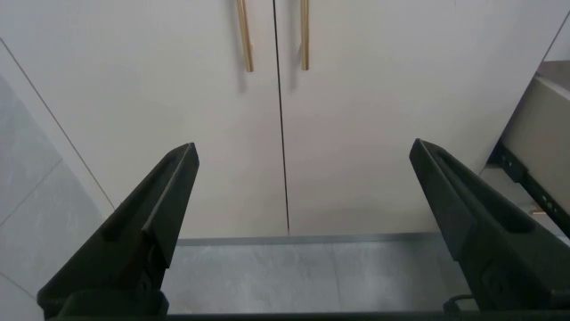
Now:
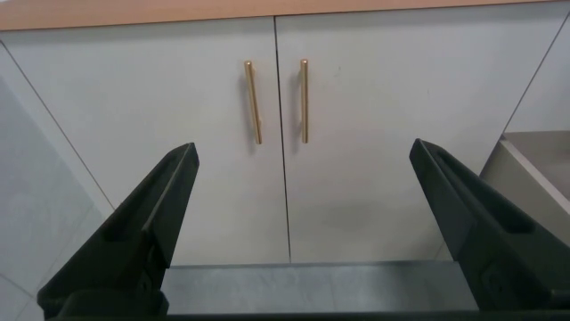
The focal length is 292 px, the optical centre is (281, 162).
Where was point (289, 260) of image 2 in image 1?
[287, 234]
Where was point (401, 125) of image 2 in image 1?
[420, 49]
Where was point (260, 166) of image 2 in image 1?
[252, 107]
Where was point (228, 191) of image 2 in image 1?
[216, 141]
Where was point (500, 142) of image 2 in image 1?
[536, 78]
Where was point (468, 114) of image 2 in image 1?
[501, 34]
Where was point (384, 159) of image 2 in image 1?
[398, 97]
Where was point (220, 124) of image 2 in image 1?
[203, 46]
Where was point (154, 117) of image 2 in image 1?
[123, 37]
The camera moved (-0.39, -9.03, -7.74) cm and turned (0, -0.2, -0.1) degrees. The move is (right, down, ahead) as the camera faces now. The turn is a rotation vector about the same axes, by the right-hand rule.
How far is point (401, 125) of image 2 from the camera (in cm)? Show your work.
Match in image 1: (420, 49)
Lens distortion: small
Corrected for the turn = (420, 49) rotated by (0, 0.2, 0.1) degrees = (421, 49)
Disparity in y = 49 − 125 = -76 px
Pixels from centre = 49 − 162 = -113 px
Depth = (focal length × move down − pixels from centre × move ahead) ÷ disparity = (292 × (-9.03) − (-113) × (-7.74)) ÷ (-76) = (-2636.76 − 874.62) ÷ (-76) = -3511.38 ÷ (-76) = 46.2 cm
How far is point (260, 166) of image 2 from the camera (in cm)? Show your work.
Match in image 1: (252, 107)
Lens distortion: small
Corrected for the turn = (252, 107) rotated by (0, 0.2, 0.1) degrees = (253, 107)
Disparity in y = 107 − 166 = -59 px
Pixels from centre = 107 − 162 = -55 px
Depth = (focal length × move down − pixels from centre × move ahead) ÷ disparity = (292 × (-9.03) − (-55) × (-7.74)) ÷ (-59) = (-2636.76 − 425.7) ÷ (-59) = -3062.46 ÷ (-59) = 51.9 cm
